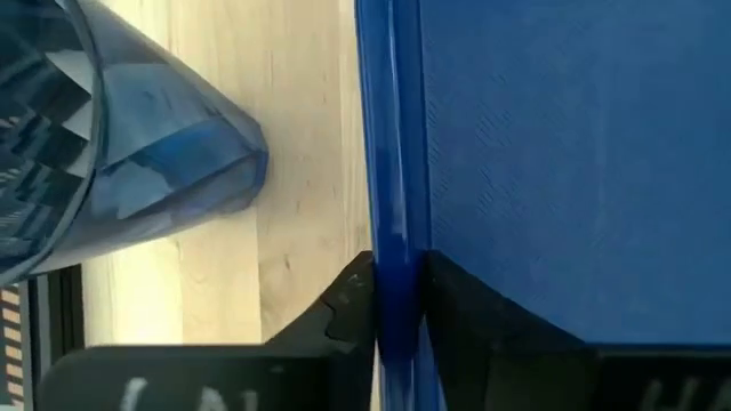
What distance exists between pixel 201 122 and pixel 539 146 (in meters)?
0.14

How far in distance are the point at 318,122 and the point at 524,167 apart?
0.10 m

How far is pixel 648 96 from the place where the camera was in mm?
152

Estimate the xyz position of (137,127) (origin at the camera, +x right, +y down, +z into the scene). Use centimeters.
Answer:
(-5.8, -2.0, 9.2)

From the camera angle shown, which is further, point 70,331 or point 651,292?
point 70,331

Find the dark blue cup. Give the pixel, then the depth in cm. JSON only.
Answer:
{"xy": [114, 160], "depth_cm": 8.5}

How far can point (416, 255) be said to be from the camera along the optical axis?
0.319ft

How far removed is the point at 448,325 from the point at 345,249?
0.11 metres

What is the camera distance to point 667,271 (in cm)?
15.5

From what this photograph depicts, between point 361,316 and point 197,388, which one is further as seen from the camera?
point 361,316

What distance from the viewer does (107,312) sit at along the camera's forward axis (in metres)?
0.21

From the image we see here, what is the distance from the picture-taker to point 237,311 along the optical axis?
198mm

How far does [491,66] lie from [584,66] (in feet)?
0.12

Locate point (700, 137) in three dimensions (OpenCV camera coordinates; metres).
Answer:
(0.137, -0.030, 0.151)

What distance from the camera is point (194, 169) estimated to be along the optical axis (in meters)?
0.12

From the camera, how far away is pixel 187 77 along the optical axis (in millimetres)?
125

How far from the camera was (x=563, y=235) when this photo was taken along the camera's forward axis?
0.16 meters

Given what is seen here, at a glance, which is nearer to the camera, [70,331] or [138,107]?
[138,107]
